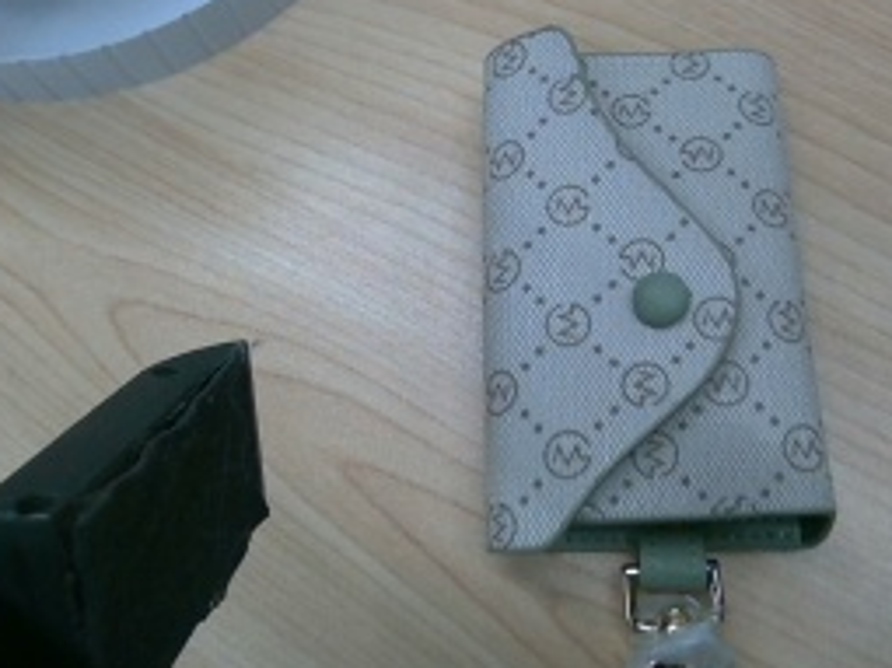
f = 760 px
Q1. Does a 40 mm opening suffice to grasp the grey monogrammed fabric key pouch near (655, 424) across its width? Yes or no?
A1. No.

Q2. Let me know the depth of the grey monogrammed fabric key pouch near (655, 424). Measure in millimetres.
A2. Approx. 135 mm.

